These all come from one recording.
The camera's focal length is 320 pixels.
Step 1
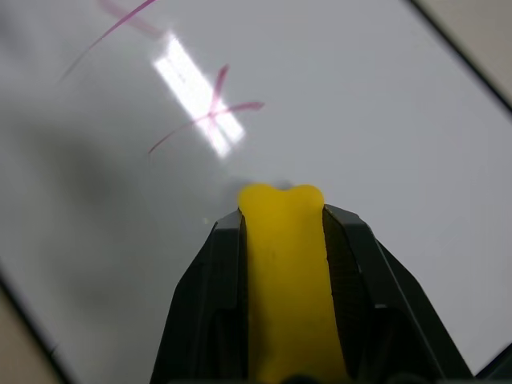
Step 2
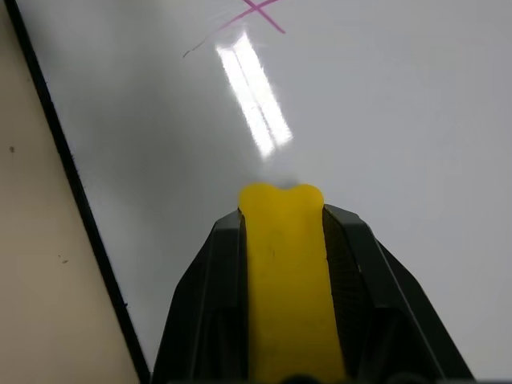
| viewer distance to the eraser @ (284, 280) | 8.4 cm |
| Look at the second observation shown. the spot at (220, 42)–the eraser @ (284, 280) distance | 10.7 cm |
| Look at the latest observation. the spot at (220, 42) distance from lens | 13.8 cm |
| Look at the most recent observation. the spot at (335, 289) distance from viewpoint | 7.9 cm |
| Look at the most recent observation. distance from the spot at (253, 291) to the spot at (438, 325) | 4.2 cm |
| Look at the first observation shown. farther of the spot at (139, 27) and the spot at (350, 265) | the spot at (139, 27) |
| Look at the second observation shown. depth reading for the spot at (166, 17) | 14.0 cm |
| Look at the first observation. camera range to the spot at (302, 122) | 13.2 cm |
